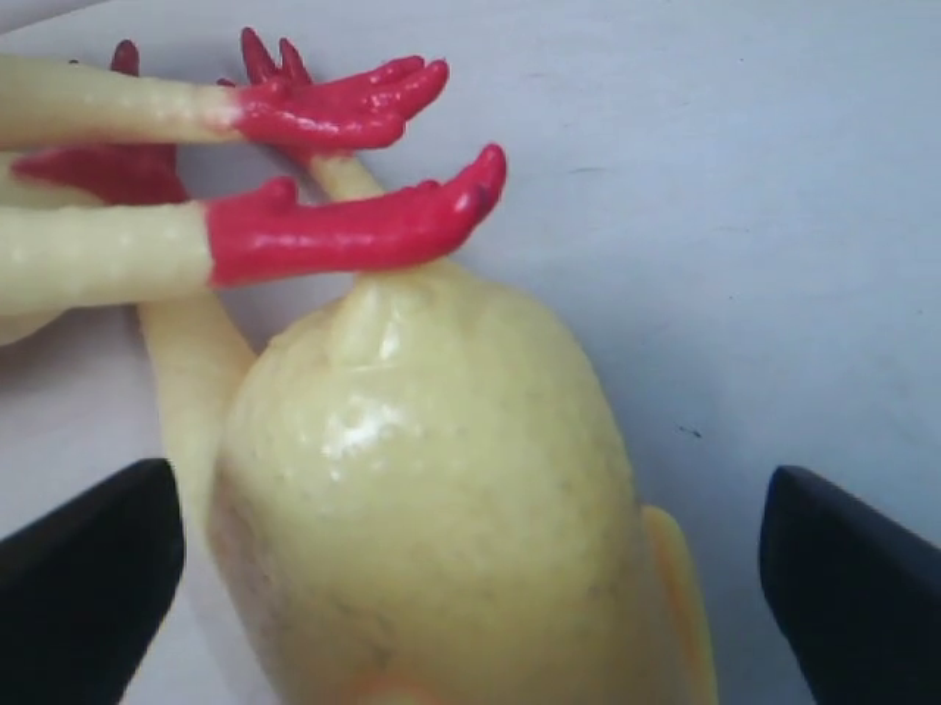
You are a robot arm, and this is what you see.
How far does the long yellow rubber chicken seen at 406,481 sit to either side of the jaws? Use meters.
left: 0.012 meters

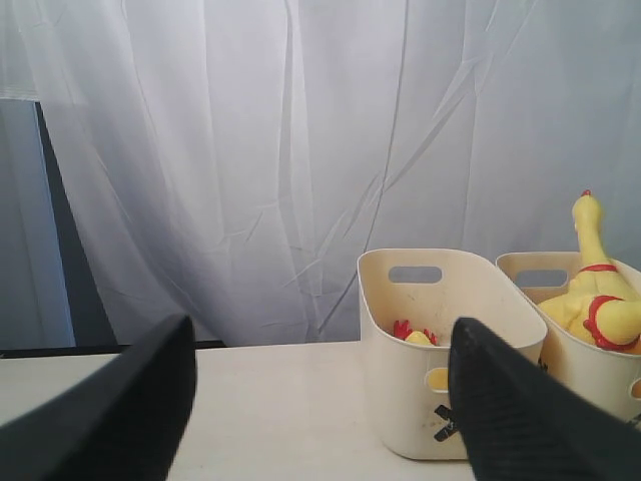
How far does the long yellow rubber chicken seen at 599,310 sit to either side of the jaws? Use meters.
right: 0.257 meters

